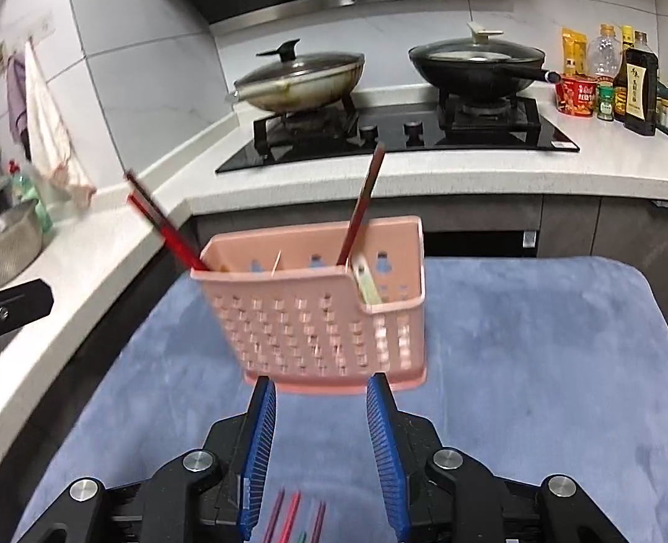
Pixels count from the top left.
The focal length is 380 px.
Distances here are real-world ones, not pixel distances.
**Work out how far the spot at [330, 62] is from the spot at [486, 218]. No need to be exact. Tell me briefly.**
Somewhere around 48 cm.

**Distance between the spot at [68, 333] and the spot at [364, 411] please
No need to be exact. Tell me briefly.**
About 41 cm apart.

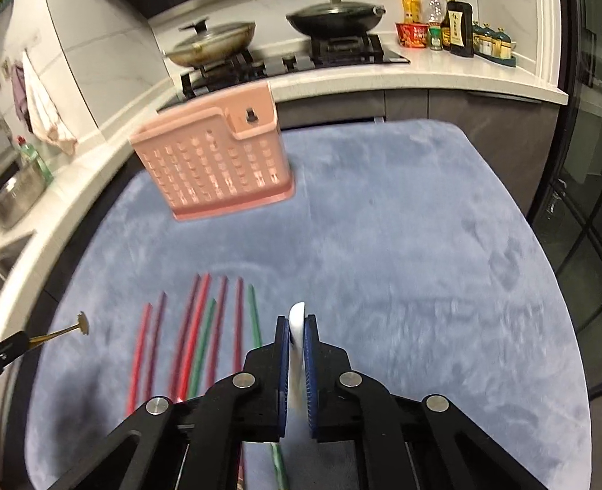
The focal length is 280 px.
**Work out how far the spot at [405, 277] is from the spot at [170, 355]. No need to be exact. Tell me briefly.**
Somewhere around 25 cm.

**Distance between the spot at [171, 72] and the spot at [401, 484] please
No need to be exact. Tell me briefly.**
About 144 cm apart.

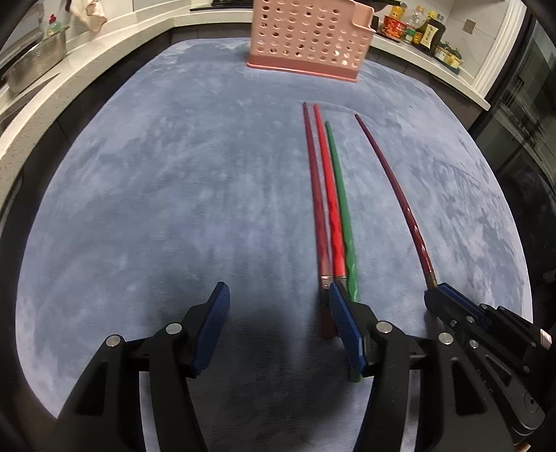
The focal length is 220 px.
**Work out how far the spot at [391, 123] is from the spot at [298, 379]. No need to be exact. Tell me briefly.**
Somewhere around 31 cm.

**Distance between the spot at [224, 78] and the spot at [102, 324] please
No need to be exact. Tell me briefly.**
About 31 cm apart.

